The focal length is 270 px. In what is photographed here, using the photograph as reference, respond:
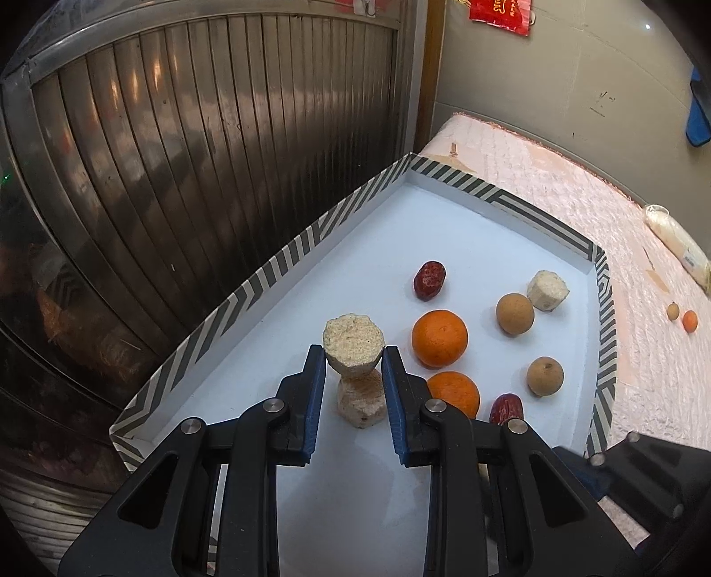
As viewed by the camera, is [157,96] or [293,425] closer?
[293,425]

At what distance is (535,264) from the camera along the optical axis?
0.207 m

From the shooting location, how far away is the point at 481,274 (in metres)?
0.197

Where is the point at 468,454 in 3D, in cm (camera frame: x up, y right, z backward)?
(-4.3, 3.1, -5.8)

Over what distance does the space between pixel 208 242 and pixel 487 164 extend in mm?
379

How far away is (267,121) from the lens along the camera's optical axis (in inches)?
9.72

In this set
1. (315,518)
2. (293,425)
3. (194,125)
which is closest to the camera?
(293,425)

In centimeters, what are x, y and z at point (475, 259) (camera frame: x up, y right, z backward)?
(2.4, 10.1, -20.6)

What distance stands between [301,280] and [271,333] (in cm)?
4.5

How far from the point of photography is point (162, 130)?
0.482 feet

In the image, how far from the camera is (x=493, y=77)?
1.615ft

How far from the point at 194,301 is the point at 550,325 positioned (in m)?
0.330

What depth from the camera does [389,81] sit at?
0.453 metres

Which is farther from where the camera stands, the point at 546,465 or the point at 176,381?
the point at 176,381

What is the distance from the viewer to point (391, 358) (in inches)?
4.32

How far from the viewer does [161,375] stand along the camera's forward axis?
107mm

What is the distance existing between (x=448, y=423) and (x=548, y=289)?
156mm

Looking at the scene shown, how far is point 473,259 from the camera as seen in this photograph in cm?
20.6

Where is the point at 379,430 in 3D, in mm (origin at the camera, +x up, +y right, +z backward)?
(-73, 15, -129)

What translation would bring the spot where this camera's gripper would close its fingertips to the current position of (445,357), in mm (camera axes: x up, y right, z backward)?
(-2, 50, -7)

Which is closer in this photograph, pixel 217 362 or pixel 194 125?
pixel 217 362

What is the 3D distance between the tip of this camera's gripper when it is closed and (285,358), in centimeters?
4.4

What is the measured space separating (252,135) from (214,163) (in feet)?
0.181

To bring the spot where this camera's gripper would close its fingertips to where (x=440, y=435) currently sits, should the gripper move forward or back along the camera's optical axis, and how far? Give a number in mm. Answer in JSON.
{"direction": "back", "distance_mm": 62}

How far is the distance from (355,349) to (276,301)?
7.8cm

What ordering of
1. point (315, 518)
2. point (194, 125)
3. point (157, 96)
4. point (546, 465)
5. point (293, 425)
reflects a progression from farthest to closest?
1. point (194, 125)
2. point (157, 96)
3. point (315, 518)
4. point (293, 425)
5. point (546, 465)

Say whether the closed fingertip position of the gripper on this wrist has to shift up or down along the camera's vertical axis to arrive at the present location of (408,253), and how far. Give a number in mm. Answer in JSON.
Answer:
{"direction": "up", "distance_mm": 63}
